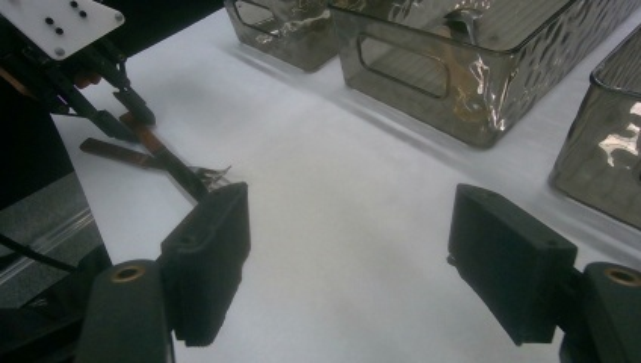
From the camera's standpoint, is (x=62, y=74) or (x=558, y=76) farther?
(x=62, y=74)

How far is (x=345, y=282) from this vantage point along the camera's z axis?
193mm

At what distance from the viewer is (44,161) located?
124.6 centimetres

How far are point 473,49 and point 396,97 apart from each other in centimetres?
8.6

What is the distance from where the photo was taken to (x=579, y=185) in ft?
0.604

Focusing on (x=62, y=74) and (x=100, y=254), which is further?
(x=100, y=254)

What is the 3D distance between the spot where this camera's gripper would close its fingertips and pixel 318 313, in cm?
9.9

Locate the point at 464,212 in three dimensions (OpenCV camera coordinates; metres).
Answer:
(0.040, 0.009, 0.092)

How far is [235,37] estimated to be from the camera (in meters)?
0.438

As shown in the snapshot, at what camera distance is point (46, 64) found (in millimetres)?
261

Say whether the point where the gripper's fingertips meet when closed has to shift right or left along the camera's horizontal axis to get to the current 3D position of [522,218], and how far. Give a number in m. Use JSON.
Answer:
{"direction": "right", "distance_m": 0.039}

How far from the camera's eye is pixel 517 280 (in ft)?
0.239

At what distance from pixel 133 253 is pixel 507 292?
0.246 m

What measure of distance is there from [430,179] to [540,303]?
16.2cm

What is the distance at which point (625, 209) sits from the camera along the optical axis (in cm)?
17.2

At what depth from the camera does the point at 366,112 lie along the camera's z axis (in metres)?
0.285

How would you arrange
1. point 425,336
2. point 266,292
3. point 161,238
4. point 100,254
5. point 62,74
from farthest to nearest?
point 100,254 > point 62,74 > point 161,238 > point 266,292 > point 425,336

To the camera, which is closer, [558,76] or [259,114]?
[558,76]

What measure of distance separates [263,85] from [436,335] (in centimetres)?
28.2

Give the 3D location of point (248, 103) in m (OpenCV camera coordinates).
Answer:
(-0.072, -0.079, 0.332)

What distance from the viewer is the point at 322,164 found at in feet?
0.844

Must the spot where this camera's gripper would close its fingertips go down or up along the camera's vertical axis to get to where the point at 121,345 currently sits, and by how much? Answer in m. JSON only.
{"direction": "down", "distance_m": 0.017}

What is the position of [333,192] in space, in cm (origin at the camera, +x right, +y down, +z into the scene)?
(1.0, 0.8, 23.7)

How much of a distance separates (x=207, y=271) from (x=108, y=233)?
242mm

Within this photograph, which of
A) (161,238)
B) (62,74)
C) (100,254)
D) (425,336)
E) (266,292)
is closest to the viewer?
(425,336)

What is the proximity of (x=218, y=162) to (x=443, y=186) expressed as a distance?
18.4cm

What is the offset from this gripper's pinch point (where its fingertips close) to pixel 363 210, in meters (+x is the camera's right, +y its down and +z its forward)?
(0.020, 0.013, 0.109)
